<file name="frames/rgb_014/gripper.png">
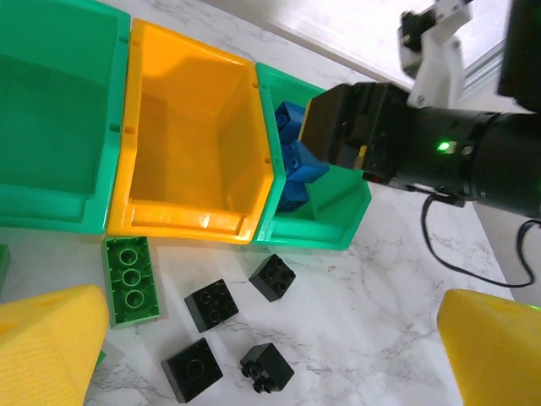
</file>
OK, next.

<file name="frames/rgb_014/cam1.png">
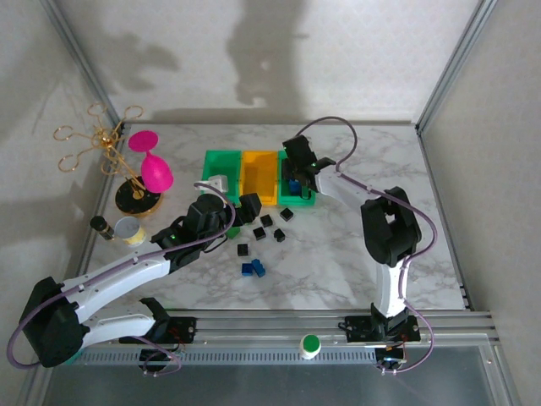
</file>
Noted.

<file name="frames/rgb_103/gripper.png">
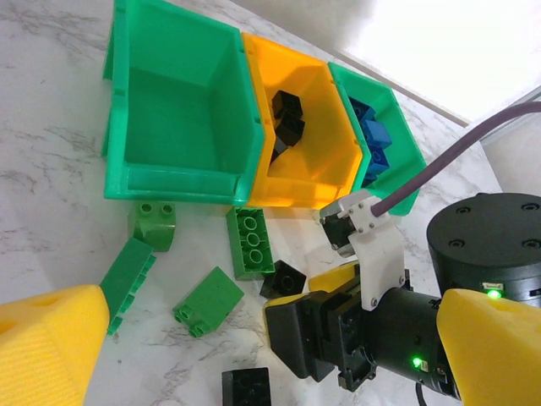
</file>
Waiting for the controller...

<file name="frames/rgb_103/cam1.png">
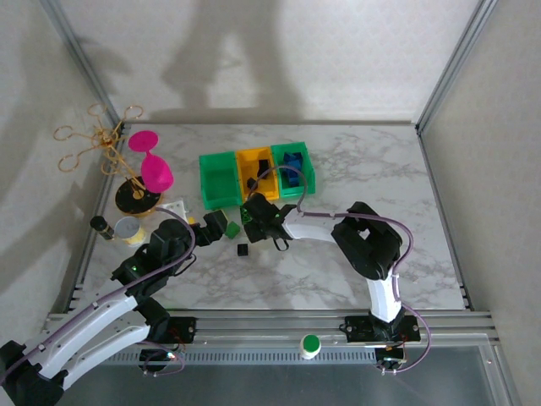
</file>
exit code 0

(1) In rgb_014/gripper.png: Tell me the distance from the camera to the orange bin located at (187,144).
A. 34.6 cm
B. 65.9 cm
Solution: A
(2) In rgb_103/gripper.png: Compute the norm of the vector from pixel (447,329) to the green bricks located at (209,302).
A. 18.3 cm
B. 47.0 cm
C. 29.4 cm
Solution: A
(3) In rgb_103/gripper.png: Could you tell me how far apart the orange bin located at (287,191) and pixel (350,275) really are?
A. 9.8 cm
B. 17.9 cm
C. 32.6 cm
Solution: A
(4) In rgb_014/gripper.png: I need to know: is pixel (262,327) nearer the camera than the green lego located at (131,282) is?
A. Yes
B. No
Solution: B
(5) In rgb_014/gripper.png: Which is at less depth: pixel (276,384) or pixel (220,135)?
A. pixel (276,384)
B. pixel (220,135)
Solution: A
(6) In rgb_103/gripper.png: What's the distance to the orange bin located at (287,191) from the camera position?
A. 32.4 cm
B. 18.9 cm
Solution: A
